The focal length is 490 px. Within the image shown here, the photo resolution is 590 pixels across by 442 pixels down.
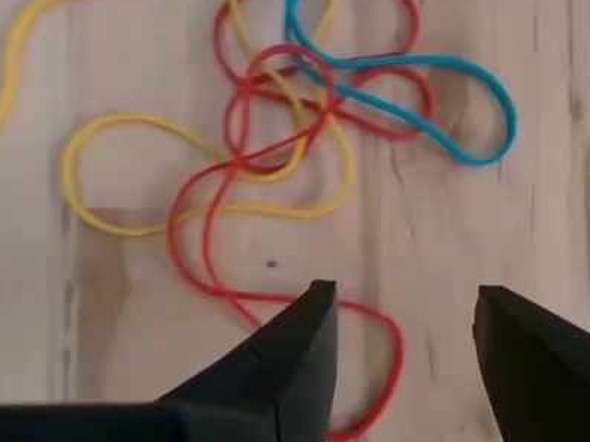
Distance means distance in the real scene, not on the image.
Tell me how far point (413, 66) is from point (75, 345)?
0.131 metres

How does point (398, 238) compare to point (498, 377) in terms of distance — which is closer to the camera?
point (498, 377)

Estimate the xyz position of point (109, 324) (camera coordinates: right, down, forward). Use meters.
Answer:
(-0.051, 0.029, 0.145)

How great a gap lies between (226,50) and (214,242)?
0.058m

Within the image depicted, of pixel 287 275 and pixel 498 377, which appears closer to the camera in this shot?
pixel 498 377

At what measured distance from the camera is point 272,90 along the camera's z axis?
0.151 m

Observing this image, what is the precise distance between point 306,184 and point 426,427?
8.5cm

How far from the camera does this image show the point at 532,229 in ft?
0.506

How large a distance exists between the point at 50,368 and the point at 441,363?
0.113 meters

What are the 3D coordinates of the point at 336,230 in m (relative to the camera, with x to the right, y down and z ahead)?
(0.013, 0.003, 0.150)

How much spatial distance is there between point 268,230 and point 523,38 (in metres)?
0.109

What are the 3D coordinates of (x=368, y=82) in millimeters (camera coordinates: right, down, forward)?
(24, -44, 153)

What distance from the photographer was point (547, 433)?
0.068 m

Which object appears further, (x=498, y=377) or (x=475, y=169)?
(x=475, y=169)

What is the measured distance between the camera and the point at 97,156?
0.481ft

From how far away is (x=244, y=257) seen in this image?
0.148 meters

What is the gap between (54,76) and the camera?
0.481ft

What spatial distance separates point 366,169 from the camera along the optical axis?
0.497 ft

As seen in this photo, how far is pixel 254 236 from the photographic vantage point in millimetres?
148

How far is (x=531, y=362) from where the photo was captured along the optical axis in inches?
2.84
